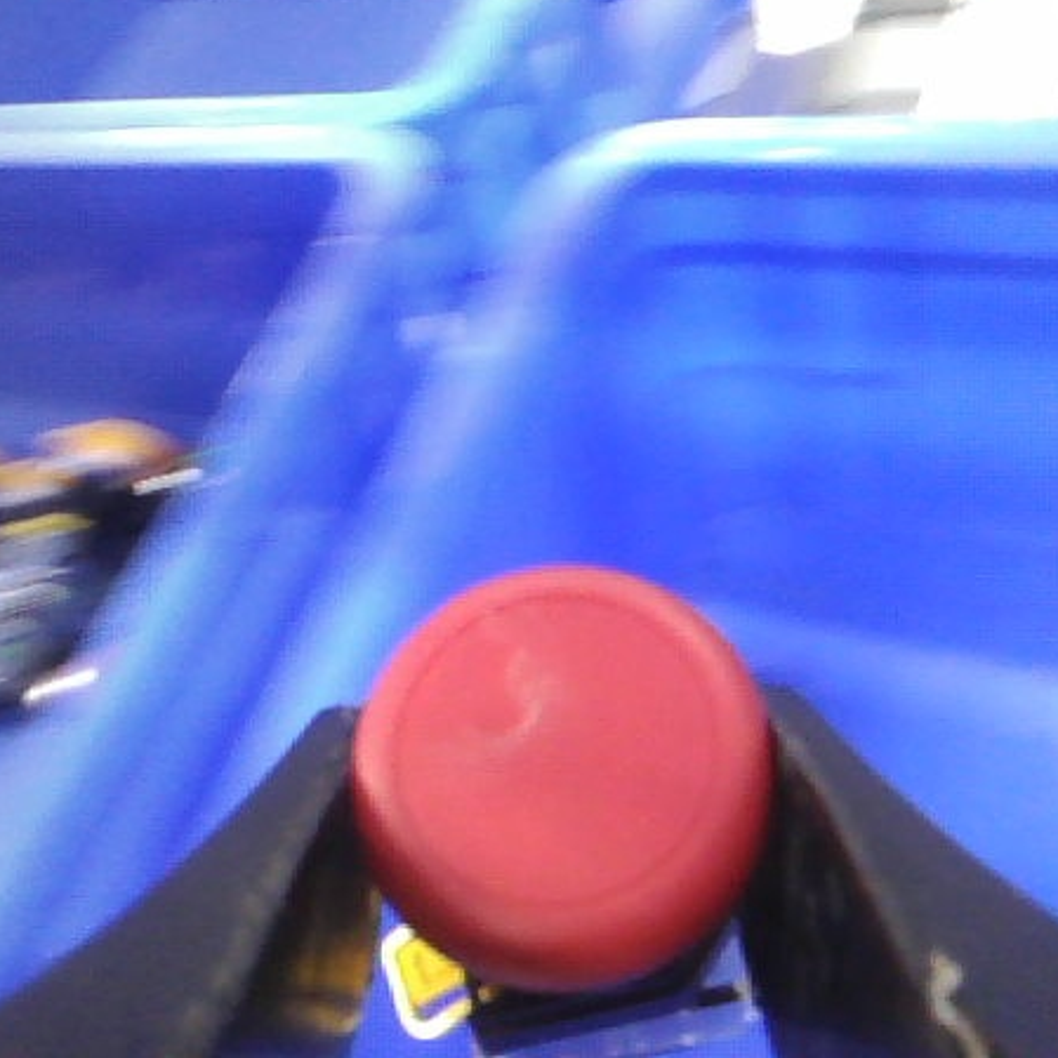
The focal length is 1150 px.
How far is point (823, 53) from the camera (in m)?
0.525
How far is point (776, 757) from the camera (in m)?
0.100
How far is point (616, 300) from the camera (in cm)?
28.3
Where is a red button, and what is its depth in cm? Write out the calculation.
Pixel: (566, 745)
Endpoints: (360, 819), (769, 737)
Apparent span = √((769 - 360)² + (819 - 737)²) = 417 px
Actual span ≈ 3.6 cm
Distance from the camera = focal length · actual span / apparent span = 1150 · 3.6 / 417 = 9.9 cm
